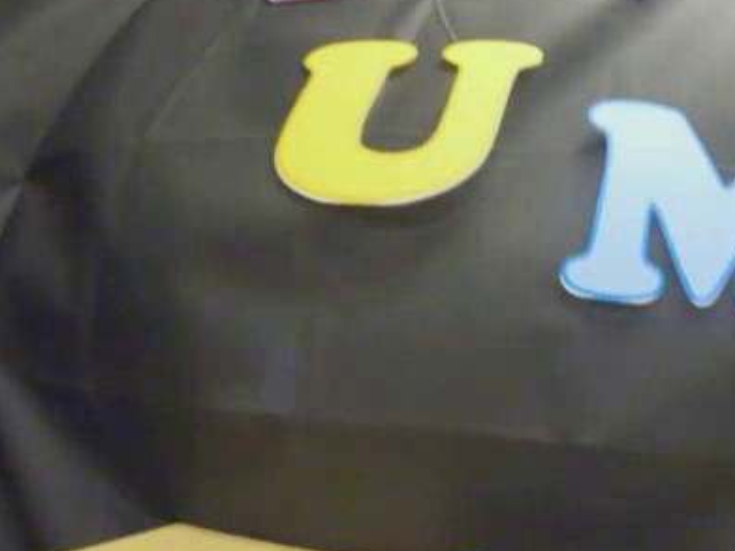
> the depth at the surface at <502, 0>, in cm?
91.7 cm or so.
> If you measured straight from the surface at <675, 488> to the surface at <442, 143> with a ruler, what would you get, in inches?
Approximately 23.0 in.
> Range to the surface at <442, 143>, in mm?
Depth: 806 mm.
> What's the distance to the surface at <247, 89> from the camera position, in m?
Close to 0.950 m.
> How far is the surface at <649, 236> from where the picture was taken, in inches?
The camera is 26.6 in from the surface at <649, 236>.
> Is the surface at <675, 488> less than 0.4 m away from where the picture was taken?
Nope.
